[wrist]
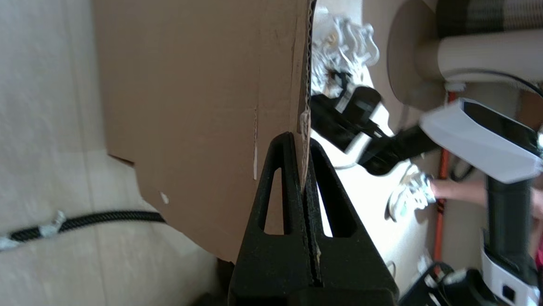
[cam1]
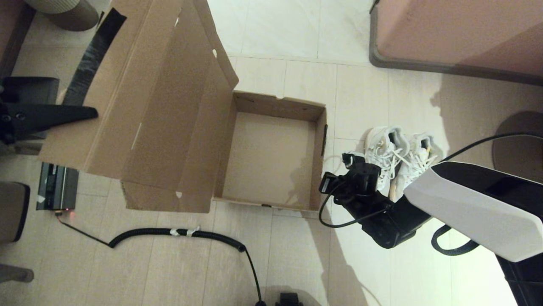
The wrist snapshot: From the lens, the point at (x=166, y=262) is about 67 centimetres away.
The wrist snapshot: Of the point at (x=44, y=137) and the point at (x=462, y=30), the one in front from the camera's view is the point at (x=44, y=137).
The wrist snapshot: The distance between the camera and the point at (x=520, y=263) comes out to 55 centimetres.
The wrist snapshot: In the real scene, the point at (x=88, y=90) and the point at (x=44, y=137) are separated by 10 centimetres, point to point.
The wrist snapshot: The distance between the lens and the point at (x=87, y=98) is 52 centimetres.
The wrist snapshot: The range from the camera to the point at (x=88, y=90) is 52 centimetres.
